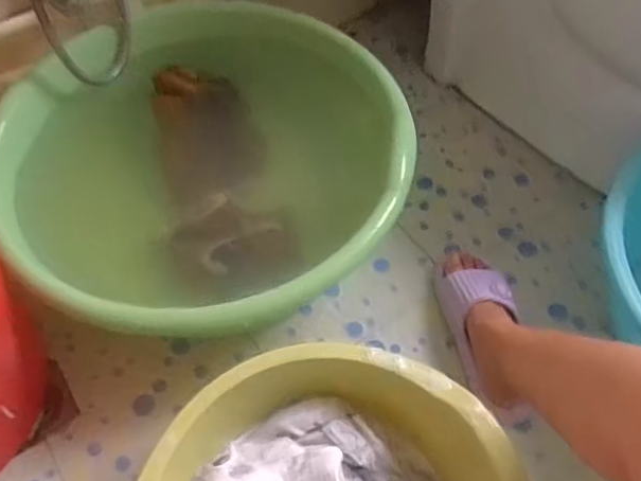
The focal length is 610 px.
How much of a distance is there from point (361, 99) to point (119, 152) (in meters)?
0.375

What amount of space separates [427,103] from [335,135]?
10.71 inches

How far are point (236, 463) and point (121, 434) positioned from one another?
1.382 ft

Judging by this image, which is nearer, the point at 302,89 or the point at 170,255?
the point at 170,255

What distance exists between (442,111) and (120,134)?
1.795 ft

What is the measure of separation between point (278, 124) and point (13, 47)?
0.400m

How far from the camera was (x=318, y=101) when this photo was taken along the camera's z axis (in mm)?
912

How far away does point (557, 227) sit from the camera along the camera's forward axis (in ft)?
3.166

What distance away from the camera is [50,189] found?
0.851 m

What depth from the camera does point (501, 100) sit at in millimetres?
1125

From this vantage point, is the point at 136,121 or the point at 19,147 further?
the point at 136,121

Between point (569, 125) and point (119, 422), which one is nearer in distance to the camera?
point (119, 422)

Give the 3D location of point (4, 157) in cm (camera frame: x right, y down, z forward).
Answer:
(-42.7, -11.2, 81.5)

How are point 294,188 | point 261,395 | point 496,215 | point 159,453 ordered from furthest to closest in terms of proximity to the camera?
1. point 496,215
2. point 294,188
3. point 261,395
4. point 159,453

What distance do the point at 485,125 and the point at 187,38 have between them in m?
0.525

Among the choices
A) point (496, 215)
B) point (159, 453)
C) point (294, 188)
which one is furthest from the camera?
point (496, 215)

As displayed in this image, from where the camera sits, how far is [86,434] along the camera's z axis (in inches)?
31.72

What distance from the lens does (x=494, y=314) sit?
78.4 centimetres

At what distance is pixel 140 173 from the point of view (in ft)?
3.060

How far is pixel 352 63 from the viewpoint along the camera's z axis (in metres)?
0.890

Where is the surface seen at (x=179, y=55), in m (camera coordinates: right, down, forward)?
(-0.223, -0.292, 0.957)

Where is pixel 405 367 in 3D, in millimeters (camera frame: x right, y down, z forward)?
(93, 139, 667)

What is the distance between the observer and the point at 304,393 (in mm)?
826
